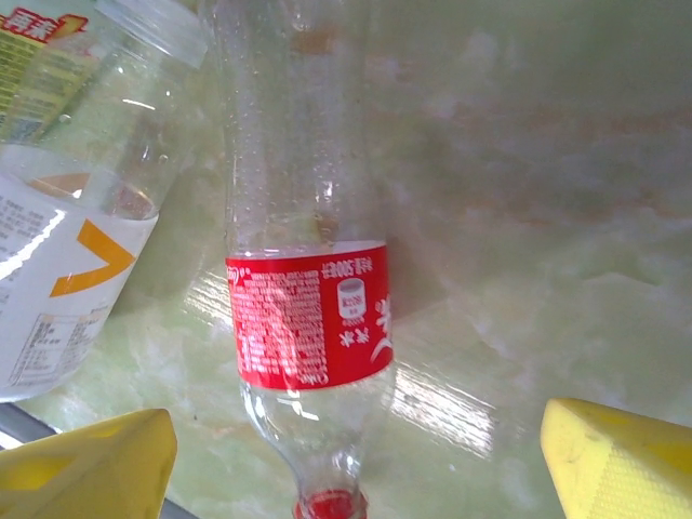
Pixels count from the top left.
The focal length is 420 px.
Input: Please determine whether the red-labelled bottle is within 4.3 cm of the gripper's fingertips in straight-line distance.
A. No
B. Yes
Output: A.
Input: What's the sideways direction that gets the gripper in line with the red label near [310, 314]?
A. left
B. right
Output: A.
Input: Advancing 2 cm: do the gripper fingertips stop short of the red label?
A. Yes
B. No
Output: A.
